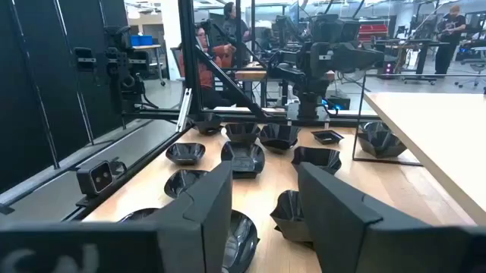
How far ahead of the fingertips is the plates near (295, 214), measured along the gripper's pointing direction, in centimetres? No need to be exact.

I'd say 18 cm.

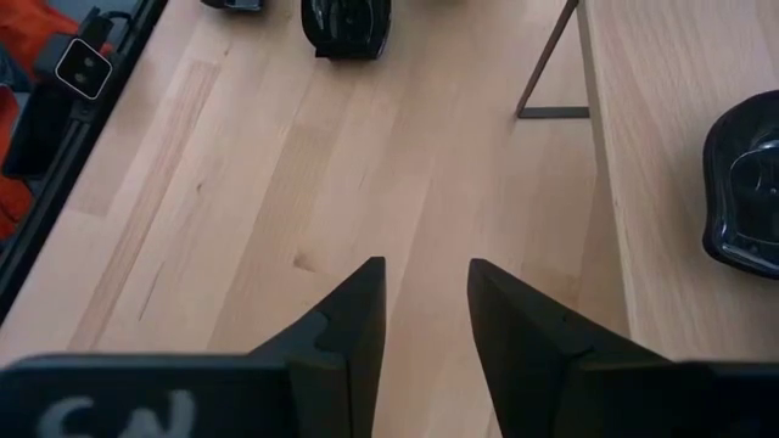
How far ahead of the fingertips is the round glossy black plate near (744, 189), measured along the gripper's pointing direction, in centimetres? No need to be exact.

I'd say 6 cm.

